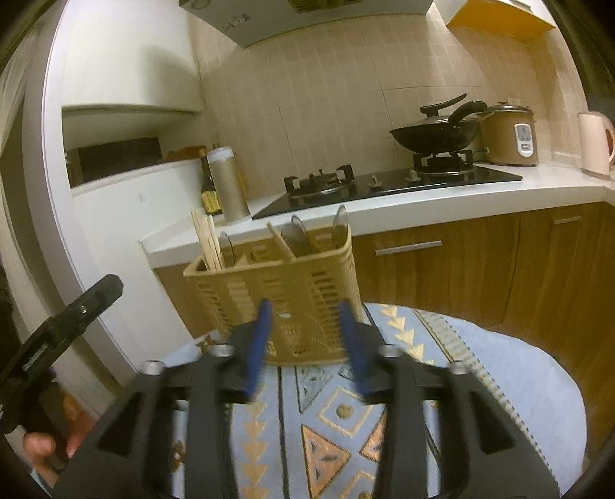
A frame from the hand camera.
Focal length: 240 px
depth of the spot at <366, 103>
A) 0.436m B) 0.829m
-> B)
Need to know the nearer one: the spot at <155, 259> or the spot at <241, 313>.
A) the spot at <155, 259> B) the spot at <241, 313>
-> B)
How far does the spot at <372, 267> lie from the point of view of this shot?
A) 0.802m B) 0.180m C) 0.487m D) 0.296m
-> C)
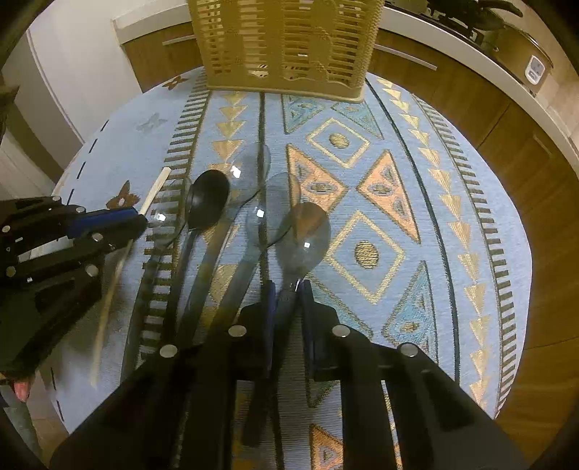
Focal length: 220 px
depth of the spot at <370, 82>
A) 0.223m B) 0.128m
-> A)
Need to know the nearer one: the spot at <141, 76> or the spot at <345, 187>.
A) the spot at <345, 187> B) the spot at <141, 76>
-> A)
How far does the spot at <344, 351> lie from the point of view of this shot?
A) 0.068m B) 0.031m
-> A)
